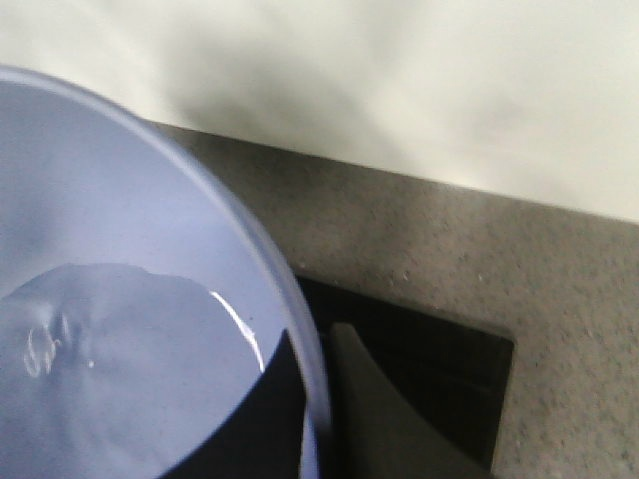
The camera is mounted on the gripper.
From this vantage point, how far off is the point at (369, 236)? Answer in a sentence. The depth is 383 millimeters.
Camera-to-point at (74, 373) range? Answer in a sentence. The camera is 145 millimeters from the point at (74, 373).
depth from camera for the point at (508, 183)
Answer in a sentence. It's 380 millimeters away.
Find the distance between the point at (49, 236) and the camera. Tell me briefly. Roughly 144 millimeters.
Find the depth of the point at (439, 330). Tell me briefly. Around 338 millimeters.
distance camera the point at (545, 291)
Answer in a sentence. The depth is 342 millimeters.
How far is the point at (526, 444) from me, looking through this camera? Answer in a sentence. I'd say 305 millimeters.
